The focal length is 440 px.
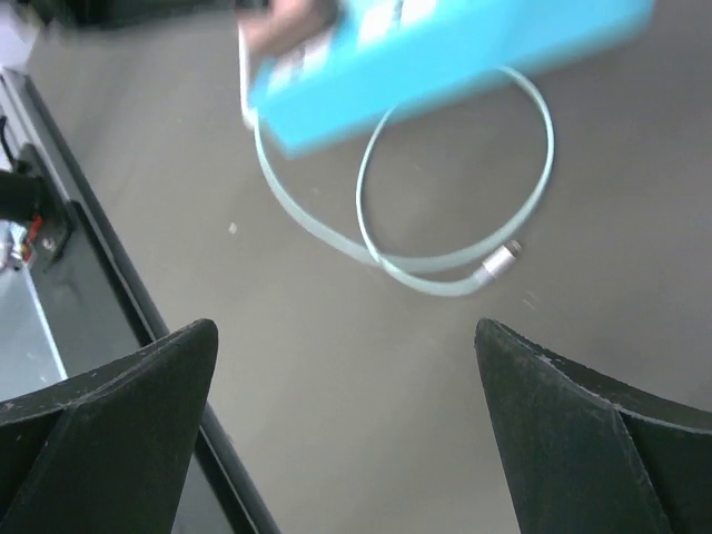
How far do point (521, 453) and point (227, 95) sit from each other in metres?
0.38

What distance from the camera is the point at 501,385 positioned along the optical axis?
0.13m

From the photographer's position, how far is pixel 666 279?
205 millimetres

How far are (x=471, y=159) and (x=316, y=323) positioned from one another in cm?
15.1

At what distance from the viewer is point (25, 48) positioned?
2.235ft

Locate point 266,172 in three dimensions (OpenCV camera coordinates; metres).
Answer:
(-0.073, -0.079, 0.354)

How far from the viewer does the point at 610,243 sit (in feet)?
0.72

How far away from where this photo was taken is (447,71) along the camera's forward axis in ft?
0.54

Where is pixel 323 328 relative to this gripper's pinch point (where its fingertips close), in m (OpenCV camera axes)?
(-0.019, 0.021, 0.159)

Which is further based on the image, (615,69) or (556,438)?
(615,69)

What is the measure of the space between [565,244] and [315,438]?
20.4 cm

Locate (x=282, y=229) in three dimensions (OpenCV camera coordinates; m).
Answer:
(-0.057, -0.032, 0.338)

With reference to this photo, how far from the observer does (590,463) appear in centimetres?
8.0

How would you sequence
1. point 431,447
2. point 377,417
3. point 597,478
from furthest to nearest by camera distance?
point 377,417
point 431,447
point 597,478

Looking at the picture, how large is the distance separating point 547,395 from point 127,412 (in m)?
0.09

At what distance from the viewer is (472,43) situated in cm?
15.5

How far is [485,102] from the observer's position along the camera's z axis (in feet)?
0.86

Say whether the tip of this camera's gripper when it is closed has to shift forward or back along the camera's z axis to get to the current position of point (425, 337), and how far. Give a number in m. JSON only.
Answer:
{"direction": "forward", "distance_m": 0.117}

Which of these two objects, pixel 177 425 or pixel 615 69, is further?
pixel 615 69

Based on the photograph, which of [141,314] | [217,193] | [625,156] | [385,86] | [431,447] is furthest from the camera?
[141,314]

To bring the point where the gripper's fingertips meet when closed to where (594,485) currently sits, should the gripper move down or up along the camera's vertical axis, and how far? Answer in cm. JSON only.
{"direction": "down", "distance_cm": 1.9}

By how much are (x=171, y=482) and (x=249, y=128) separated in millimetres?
315

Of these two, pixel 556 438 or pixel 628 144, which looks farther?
pixel 628 144

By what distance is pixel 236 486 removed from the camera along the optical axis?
1.105ft

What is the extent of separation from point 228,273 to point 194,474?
0.554 feet

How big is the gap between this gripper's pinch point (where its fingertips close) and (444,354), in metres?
0.13

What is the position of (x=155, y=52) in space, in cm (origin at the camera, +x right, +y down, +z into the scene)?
(-21.5, -23.4, 46.3)
